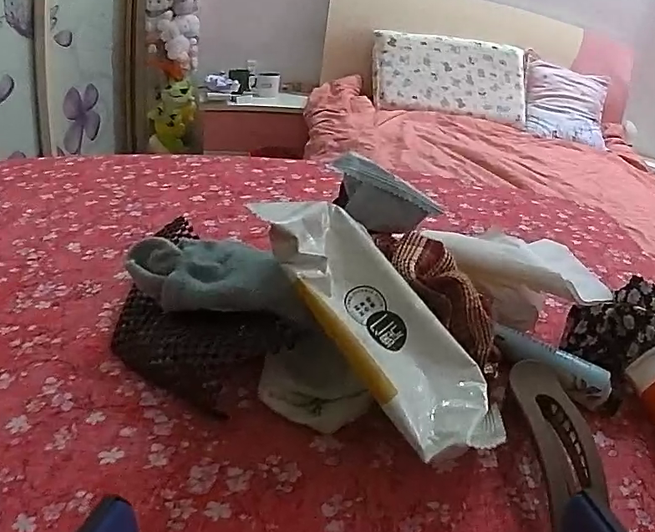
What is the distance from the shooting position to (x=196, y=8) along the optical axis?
6.322 feet

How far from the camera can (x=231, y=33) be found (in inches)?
82.43

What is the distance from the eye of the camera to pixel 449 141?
1.632 m

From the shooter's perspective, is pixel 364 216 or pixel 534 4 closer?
pixel 364 216

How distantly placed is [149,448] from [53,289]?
146 millimetres

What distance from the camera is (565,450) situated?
0.195 metres

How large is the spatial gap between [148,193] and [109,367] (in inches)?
8.67

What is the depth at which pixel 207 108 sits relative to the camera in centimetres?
193.7

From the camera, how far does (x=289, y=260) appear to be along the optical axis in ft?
0.590

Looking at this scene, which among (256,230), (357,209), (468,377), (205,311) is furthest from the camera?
(256,230)

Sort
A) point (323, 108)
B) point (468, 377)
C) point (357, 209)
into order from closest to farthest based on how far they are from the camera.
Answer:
point (468, 377) → point (357, 209) → point (323, 108)

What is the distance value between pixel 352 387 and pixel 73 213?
0.939ft

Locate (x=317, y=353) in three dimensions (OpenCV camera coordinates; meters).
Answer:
(-0.005, 0.038, 0.223)

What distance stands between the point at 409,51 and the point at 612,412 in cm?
197.2

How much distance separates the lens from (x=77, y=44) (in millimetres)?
1551

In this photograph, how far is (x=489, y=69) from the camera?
197.4 centimetres

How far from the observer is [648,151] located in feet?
7.699

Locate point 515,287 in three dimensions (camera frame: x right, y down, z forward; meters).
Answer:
(0.101, 0.010, 0.266)

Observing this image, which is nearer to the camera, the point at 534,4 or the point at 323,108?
the point at 323,108

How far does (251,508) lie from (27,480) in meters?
0.094

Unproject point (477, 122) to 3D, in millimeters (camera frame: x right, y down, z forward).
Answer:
(580, -587, 1933)

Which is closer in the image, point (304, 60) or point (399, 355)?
point (399, 355)

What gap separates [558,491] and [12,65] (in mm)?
1592
